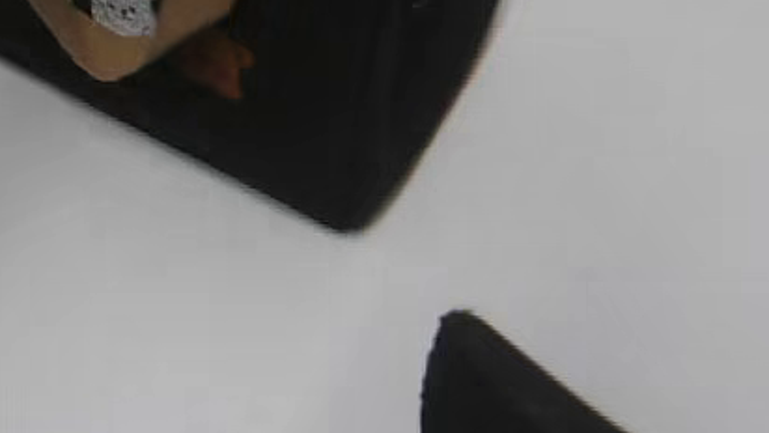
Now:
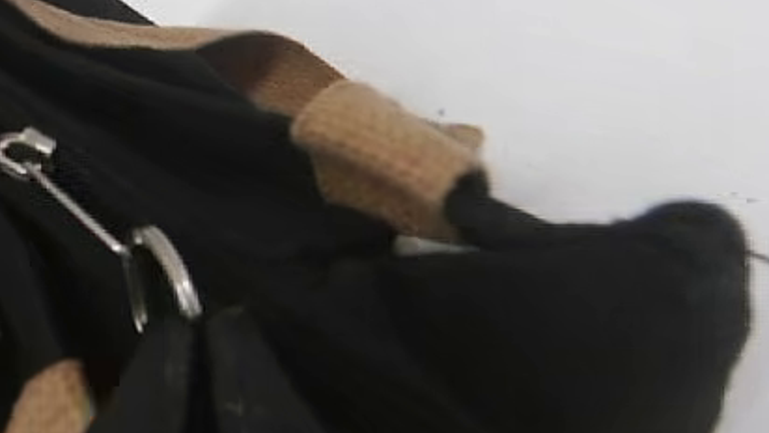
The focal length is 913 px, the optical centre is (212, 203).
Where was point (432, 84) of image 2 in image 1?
out of view
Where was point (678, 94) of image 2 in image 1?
out of view
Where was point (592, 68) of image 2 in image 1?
out of view
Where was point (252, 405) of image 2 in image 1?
on the gripper
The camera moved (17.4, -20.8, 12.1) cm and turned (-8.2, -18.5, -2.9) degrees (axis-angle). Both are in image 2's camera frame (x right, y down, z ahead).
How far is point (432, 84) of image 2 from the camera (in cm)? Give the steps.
Same point in image 1: out of view, so can't triangulate
Depth by eye ≈ 34.4 cm
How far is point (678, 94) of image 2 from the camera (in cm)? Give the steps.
Same point in image 1: out of view, so can't triangulate
Depth by eye ≈ 31.6 cm
